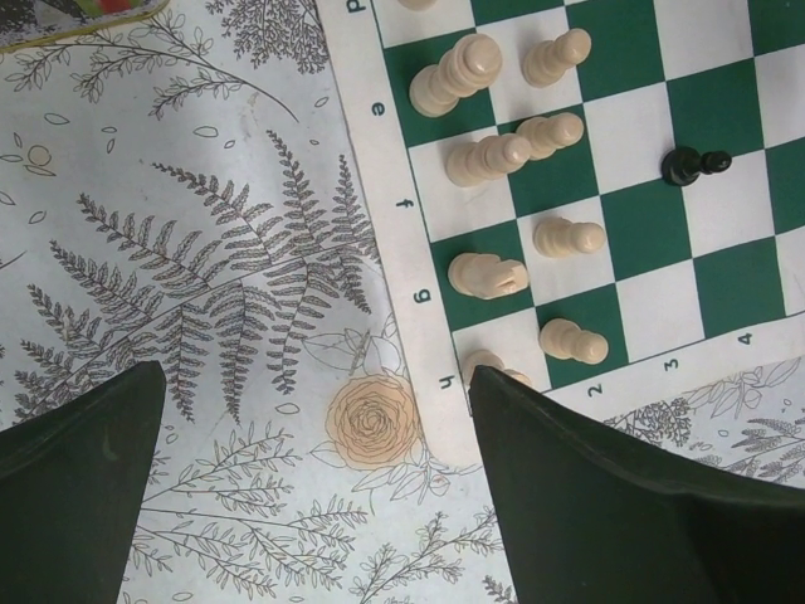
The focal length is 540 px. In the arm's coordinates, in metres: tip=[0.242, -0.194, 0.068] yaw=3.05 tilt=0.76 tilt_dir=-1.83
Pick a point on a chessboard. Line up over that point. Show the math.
Chessboard: at (715, 286)
Where the gripper would land: (296, 336)
Offset right in the image ~ 0.181 m
Offset up in the image ~ 0.018 m
Image right, in the arm's axes = (cos(yaw), sin(yaw)) = (cos(3.05), sin(3.05)) = (-0.996, 0.091)
Image up, in the arm's axes = (-sin(yaw), cos(yaw)) = (-0.091, -0.996)
Move = offset right * image right + offset up * image up = 0.181 * (-0.996, 0.091) + 0.018 * (-0.091, -0.996) = (-0.182, -0.001) m
Target = tip + move = (0.242, -0.194) + (-0.182, -0.001) = (0.060, -0.195) m
Distance to move = sqrt((-0.182)**2 + (-0.001)**2) = 0.182 m
Lined up before moving (within 0.02 m)? 0.182 >= 0.02, so no
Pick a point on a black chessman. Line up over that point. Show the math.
Black chessman: at (686, 164)
Where the gripper would land: (296, 336)
Offset right in the image ~ 0.154 m
Offset up in the image ~ 0.067 m
Image right, in the arm's axes = (cos(yaw), sin(yaw)) = (cos(3.05), sin(3.05)) = (-0.996, 0.091)
Image up, in the arm's axes = (-sin(yaw), cos(yaw)) = (-0.091, -0.996)
Move = offset right * image right + offset up * image up = 0.154 * (-0.996, 0.091) + 0.067 * (-0.091, -0.996) = (-0.159, -0.053) m
Target = tip + move = (0.242, -0.194) + (-0.159, -0.053) = (0.083, -0.247) m
Distance to move = sqrt((-0.159)**2 + (-0.053)**2) = 0.168 m
Lined up before moving (within 0.02 m)? 0.168 >= 0.02, so no
